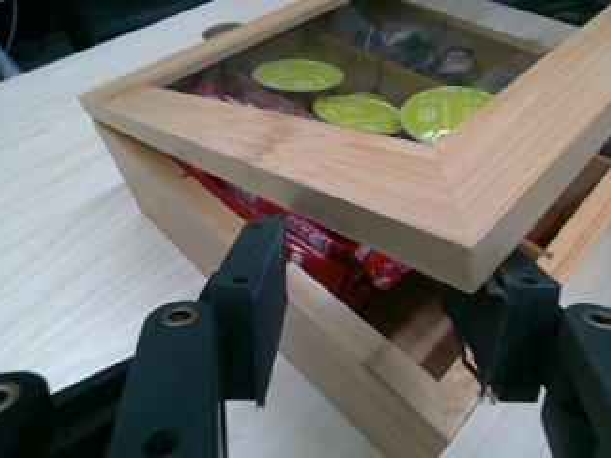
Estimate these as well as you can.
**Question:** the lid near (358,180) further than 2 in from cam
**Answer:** yep

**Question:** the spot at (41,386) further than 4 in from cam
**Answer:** nope

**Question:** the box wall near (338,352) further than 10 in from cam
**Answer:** nope

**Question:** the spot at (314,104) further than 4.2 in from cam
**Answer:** yep

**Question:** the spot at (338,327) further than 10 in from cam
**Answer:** nope

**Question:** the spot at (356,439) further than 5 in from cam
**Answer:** yep

